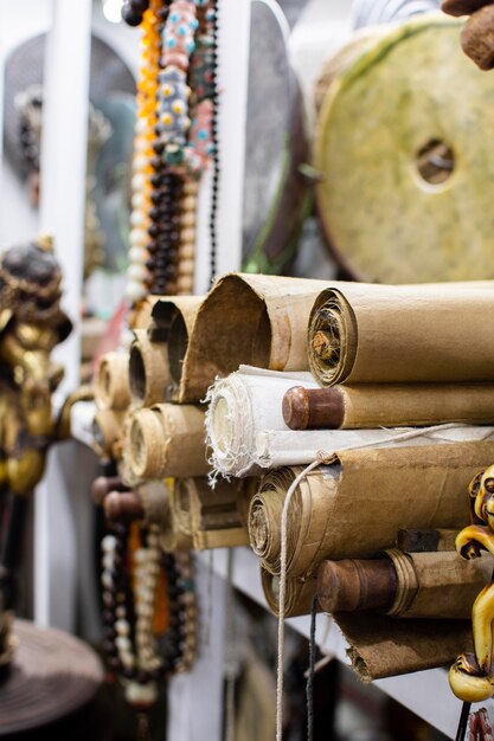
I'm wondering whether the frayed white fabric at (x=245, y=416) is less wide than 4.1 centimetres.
No

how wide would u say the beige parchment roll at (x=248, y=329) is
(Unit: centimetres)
8.6 centimetres

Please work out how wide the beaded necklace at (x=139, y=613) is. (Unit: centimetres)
11.7 centimetres

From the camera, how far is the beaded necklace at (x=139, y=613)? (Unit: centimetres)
147.1 centimetres

